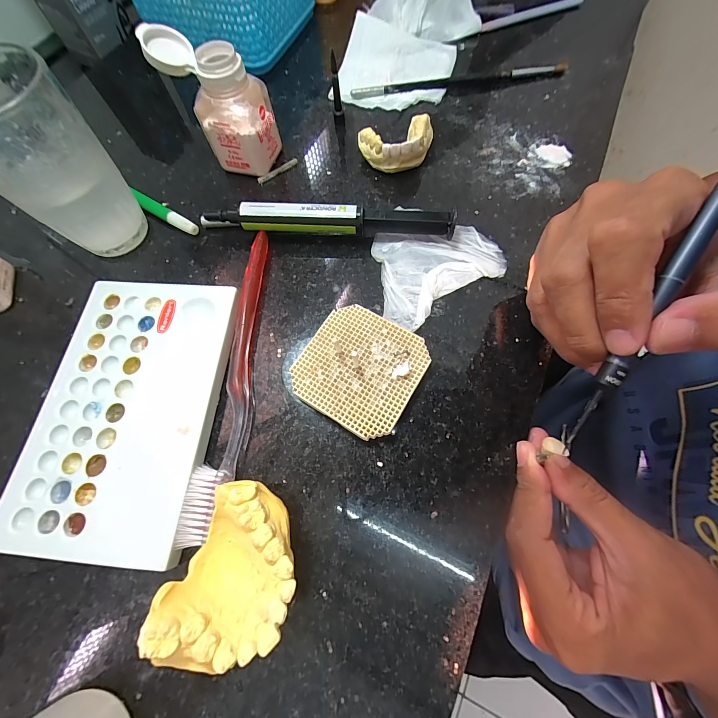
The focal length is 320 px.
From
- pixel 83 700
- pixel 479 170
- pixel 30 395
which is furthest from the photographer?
pixel 479 170

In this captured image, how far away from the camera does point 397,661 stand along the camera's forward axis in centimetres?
14.0

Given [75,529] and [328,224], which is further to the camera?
[328,224]

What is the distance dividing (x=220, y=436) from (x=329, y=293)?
109mm

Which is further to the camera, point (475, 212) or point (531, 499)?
point (475, 212)

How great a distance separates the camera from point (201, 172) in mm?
256

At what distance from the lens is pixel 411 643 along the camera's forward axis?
14.2 cm

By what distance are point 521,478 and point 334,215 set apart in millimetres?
187

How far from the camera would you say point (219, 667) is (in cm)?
11.6

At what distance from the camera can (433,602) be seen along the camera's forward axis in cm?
14.8

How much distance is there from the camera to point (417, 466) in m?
0.170

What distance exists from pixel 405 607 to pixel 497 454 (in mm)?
85

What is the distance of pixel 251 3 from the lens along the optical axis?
0.260 meters

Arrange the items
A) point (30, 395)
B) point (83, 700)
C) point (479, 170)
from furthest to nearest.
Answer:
point (479, 170)
point (30, 395)
point (83, 700)

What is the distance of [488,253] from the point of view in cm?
21.6

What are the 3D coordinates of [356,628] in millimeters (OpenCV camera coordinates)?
(-1, 122, 145)

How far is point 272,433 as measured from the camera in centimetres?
17.9

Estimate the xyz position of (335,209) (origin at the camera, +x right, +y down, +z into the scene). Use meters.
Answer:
(-0.015, -0.097, 0.209)

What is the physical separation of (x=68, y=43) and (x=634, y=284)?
53.0 centimetres

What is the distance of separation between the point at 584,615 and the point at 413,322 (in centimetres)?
15.7

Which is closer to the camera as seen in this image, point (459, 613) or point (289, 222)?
point (459, 613)

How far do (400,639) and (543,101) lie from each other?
1.284 ft

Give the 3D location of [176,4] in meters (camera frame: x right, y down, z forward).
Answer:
(-0.153, -0.296, 0.269)
